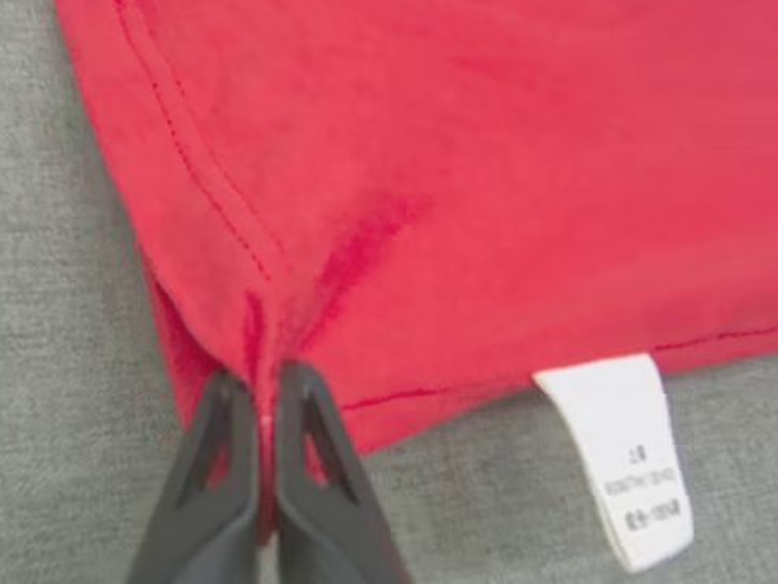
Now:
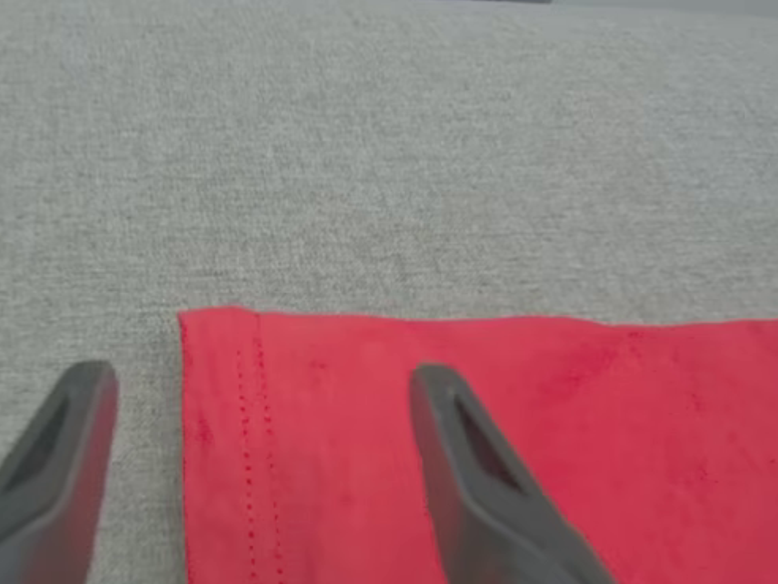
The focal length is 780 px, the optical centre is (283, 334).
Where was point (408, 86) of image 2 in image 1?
out of view
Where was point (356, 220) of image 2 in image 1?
out of view
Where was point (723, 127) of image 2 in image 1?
out of view
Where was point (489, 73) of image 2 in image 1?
out of view
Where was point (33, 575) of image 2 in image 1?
on the gripper
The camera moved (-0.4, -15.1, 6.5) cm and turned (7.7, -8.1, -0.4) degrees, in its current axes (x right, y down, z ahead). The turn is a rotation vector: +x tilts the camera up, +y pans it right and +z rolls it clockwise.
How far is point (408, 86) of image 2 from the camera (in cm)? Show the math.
Match in image 1: out of view, so can't triangulate
Depth ≈ 24.5 cm
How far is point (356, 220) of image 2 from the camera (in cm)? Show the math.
Match in image 1: out of view, so can't triangulate
Depth ≈ 20.5 cm
